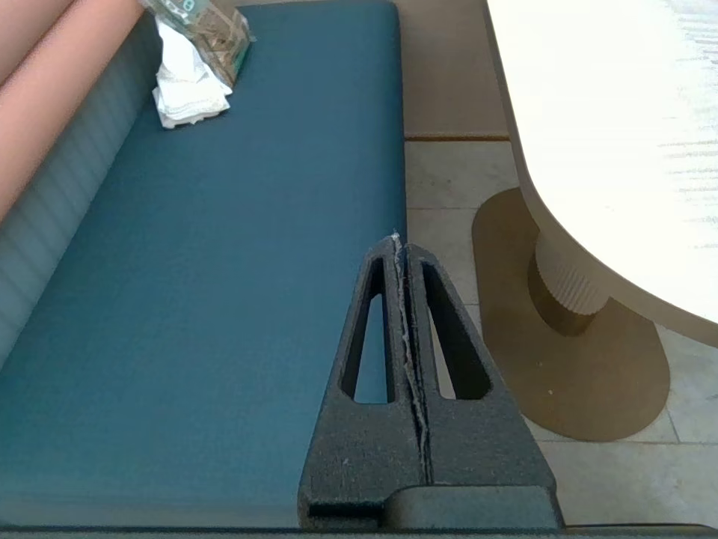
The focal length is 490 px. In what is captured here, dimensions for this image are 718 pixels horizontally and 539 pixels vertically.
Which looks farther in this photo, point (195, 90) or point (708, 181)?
point (195, 90)

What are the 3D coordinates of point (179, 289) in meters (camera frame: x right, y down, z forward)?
(-0.246, 0.027, 0.662)

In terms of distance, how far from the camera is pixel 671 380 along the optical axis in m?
0.951

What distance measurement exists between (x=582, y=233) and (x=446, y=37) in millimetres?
1167

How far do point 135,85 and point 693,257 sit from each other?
94.0 centimetres

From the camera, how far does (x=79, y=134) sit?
761 mm

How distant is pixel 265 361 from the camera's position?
58.8cm

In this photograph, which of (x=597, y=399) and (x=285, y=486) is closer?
(x=285, y=486)

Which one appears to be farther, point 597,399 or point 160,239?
point 597,399

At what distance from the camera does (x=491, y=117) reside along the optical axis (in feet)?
4.785

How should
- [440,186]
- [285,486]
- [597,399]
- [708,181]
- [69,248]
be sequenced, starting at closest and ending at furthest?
[708,181], [285,486], [69,248], [597,399], [440,186]

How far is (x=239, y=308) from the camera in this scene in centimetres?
63.8

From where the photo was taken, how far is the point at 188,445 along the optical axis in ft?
1.736

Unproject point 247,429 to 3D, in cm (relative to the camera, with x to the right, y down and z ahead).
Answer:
(-12.4, 17.7, 53.7)

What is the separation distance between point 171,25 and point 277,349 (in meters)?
0.653

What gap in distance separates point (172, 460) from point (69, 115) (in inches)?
19.00

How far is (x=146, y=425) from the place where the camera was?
54.5 cm

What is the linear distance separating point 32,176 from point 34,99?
114 millimetres

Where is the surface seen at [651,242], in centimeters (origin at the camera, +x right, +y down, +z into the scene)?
(18.8, -1.7, 31.3)

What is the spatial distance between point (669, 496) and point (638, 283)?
0.742 metres

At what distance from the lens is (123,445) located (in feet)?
1.752

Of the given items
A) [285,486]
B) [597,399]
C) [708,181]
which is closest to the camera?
[708,181]

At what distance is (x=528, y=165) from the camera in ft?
1.190
